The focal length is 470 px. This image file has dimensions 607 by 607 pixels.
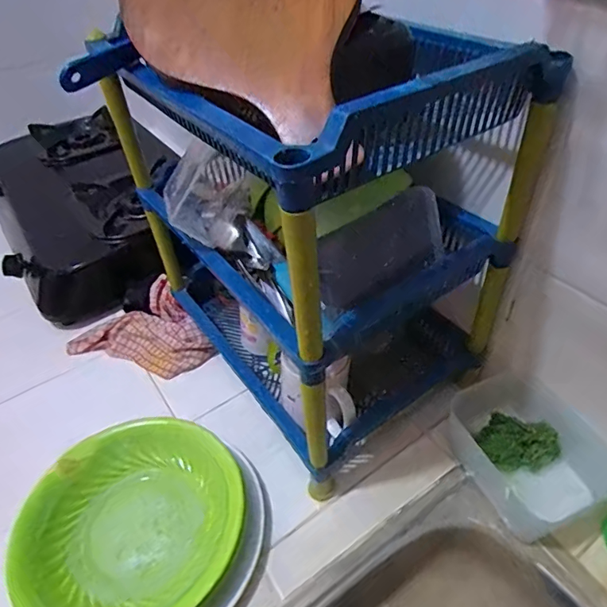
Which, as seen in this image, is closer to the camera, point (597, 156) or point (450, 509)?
point (597, 156)

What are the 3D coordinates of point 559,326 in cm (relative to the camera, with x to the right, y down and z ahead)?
(27.9, 2.6, 50.4)

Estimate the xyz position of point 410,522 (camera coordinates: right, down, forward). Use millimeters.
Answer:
(120, 245, 524)

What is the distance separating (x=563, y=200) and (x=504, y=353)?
0.216 metres

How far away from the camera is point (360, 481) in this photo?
1.842ft

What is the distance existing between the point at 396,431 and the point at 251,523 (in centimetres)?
21.9

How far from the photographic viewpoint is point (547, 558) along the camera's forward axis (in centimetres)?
49.1

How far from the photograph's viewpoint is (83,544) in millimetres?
498

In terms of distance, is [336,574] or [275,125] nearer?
[275,125]

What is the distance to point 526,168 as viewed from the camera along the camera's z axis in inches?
17.01

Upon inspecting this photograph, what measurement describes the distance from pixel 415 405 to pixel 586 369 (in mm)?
206

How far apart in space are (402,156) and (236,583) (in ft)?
1.370

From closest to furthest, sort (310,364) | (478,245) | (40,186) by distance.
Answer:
(310,364), (478,245), (40,186)

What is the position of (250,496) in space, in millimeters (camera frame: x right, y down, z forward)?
(-56, 207, 508)

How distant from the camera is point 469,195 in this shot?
1.703 ft

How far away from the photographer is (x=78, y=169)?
3.539 ft

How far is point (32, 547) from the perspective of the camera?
1.585ft

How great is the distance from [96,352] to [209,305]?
0.188 m

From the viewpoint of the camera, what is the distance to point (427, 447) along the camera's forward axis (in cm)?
58.4

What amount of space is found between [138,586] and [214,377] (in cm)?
27.8

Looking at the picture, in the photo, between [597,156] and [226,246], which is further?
[226,246]

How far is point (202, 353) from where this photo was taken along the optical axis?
706 mm

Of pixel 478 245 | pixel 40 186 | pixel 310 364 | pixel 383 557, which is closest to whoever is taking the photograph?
pixel 310 364
